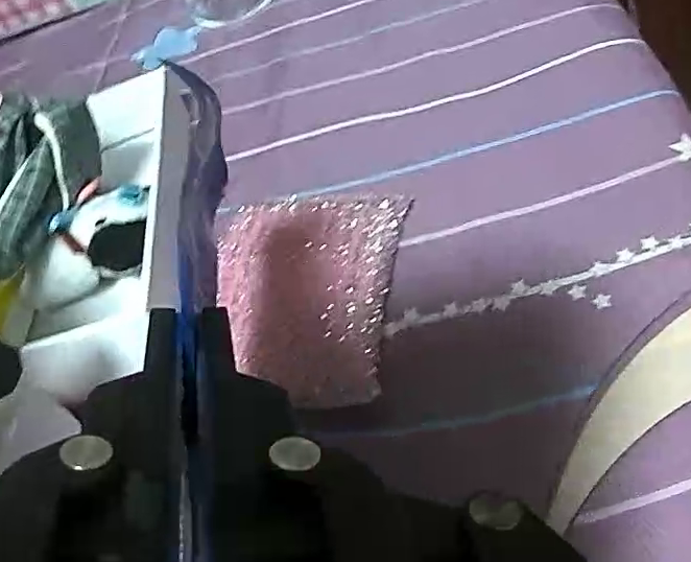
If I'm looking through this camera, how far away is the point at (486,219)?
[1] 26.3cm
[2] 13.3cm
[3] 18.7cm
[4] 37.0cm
[1]

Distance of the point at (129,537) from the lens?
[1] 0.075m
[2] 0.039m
[1]

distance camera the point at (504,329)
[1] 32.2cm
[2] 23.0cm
[2]

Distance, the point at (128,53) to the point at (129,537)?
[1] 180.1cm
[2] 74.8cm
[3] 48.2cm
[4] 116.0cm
[3]

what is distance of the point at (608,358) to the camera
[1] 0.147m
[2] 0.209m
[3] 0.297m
[2]

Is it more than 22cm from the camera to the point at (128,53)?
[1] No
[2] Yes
[2]

